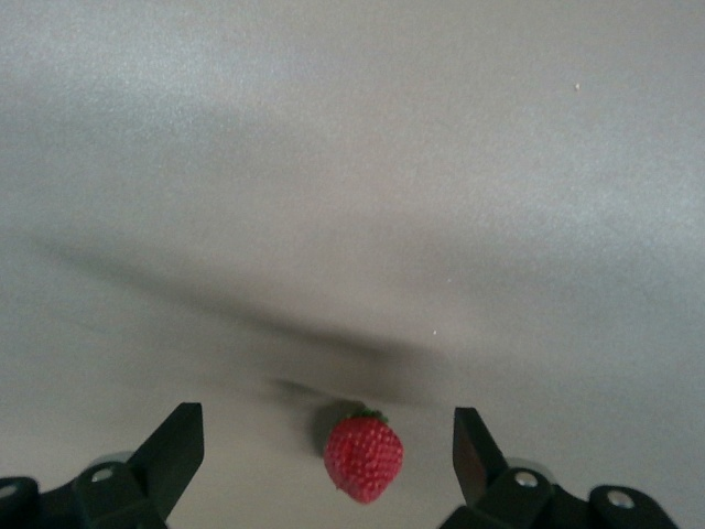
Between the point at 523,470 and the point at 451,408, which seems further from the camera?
the point at 451,408

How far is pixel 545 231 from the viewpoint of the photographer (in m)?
0.164

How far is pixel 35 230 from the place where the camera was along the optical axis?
171mm

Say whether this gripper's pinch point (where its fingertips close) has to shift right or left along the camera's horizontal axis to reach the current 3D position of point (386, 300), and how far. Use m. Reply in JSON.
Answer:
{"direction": "right", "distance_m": 0.022}

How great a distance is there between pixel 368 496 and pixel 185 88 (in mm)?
170

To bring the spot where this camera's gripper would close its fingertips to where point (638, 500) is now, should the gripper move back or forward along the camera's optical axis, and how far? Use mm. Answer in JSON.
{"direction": "back", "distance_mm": 70}

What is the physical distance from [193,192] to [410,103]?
8.9cm

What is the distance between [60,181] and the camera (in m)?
0.166

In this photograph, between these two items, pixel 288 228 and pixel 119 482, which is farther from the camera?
pixel 288 228

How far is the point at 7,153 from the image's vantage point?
0.540 feet

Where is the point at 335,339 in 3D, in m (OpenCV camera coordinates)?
(-0.008, 0.029, 0.177)

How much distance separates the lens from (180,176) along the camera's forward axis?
0.164 m

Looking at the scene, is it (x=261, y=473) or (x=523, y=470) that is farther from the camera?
(x=261, y=473)

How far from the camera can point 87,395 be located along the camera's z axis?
186mm

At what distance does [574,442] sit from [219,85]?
20.5 cm

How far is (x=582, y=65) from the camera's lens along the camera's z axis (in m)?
0.151

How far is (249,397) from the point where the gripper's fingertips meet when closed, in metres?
0.041

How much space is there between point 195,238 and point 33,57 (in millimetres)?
87

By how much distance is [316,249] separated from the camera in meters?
0.169

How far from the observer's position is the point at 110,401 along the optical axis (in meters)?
0.186

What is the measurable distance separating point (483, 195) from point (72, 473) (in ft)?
0.717

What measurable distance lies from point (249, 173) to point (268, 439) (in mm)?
114

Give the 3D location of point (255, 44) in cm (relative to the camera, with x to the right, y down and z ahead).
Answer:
(-3.7, -8.1, 15.3)

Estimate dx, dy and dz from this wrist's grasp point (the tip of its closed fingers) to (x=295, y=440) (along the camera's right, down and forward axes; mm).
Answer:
(-16, 13, 23)

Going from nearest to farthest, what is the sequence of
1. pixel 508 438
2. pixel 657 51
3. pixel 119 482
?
pixel 119 482 → pixel 657 51 → pixel 508 438

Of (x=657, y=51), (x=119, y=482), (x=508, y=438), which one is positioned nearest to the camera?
(x=119, y=482)

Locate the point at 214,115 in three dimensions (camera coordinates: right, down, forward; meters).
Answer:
(-0.053, -0.058, 0.159)
